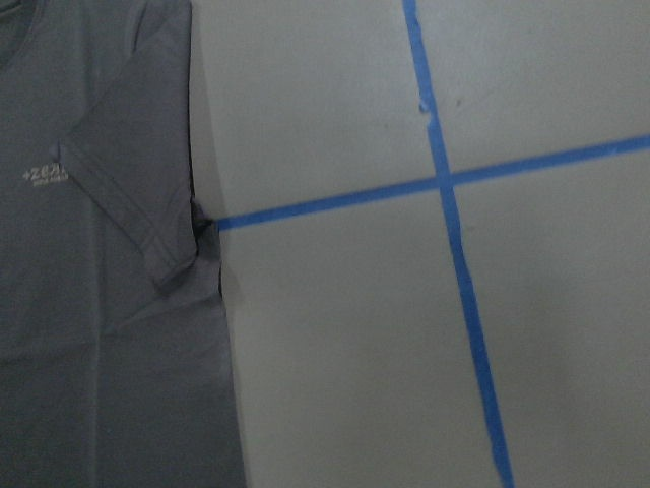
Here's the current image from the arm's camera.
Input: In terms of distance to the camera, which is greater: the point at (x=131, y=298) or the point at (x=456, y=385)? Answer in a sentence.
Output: Between the point at (x=131, y=298) and the point at (x=456, y=385), the one lying at greater depth is the point at (x=131, y=298).
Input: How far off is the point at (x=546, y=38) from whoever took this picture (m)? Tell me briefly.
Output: The scene depth at the point at (x=546, y=38) is 0.338 meters.
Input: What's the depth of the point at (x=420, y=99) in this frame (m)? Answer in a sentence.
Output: Looking through the camera, the point at (x=420, y=99) is about 0.348 meters away.
